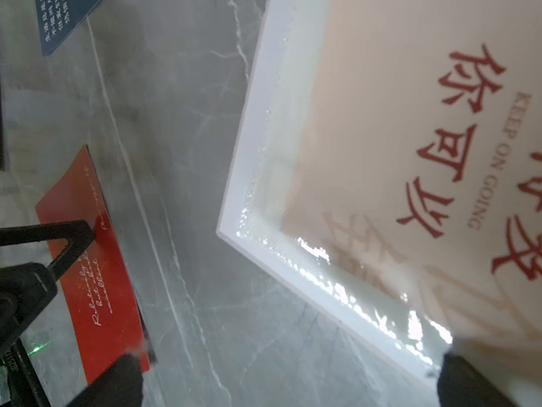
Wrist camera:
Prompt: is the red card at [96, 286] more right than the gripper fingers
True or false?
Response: False

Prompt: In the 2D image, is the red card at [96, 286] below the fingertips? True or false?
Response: False.

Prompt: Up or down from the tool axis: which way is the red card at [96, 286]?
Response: Move the gripper down.

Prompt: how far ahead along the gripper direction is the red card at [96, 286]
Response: Something like 119 mm.

